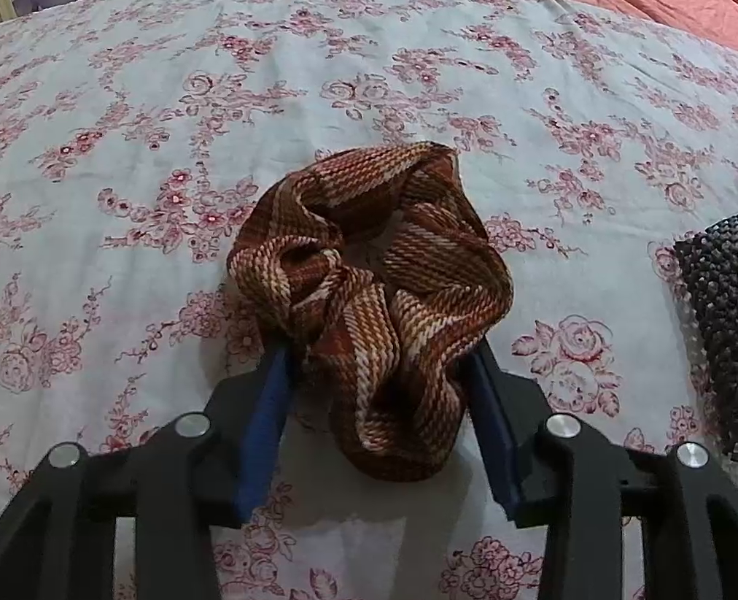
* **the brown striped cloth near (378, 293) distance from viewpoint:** 4.3 inches
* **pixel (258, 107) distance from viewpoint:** 7.5 inches
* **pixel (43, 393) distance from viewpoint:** 4.6 inches
